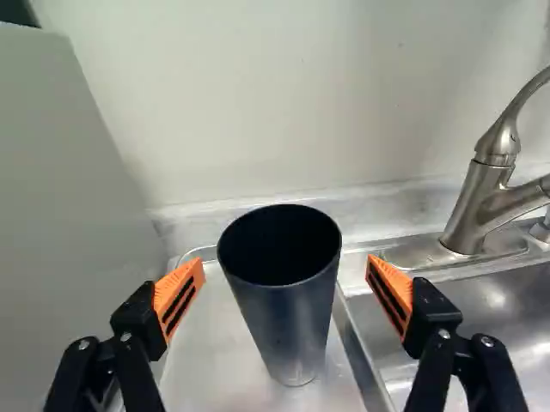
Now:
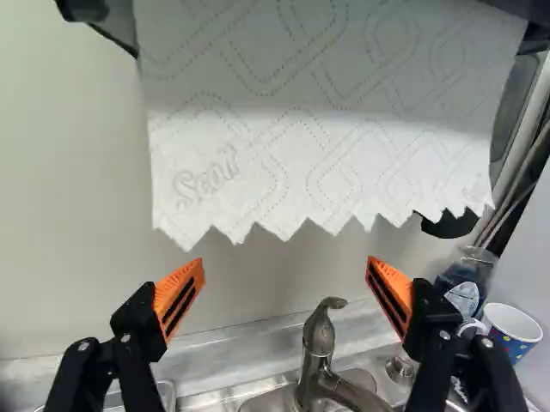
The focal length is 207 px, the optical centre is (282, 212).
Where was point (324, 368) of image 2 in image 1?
[500, 188]
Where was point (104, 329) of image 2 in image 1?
[252, 173]
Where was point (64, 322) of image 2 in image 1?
[220, 161]
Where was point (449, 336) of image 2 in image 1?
on the gripper
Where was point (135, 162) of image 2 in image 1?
out of view
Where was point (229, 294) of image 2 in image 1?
[369, 139]
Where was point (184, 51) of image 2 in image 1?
out of view
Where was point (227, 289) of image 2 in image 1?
[369, 132]
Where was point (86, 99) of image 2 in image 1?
out of view
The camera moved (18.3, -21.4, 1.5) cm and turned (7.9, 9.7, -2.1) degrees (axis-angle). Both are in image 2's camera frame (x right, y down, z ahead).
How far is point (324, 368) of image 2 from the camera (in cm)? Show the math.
In image 1: (500, 188)
Lens distortion: too large to triangulate
Estimated depth ≈ 29.9 cm
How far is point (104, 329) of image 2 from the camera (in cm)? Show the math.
In image 1: (252, 173)
Lens distortion: small
Without the rotation = (252, 173) rotated by (-7.9, -9.7, 2.1) degrees = (217, 199)
Shift in y = 199 - 329 = -130 px
Pixels from centre = 199 - 212 = -13 px
Depth = (focal length · move down - pixels from centre · move ahead) / shift = (207 · (-21.4) - (-13) · 1.5) / (-130) = (-4429.8 - (-19.5)) / (-130) = -4410.3 / (-130) = 33.9 cm
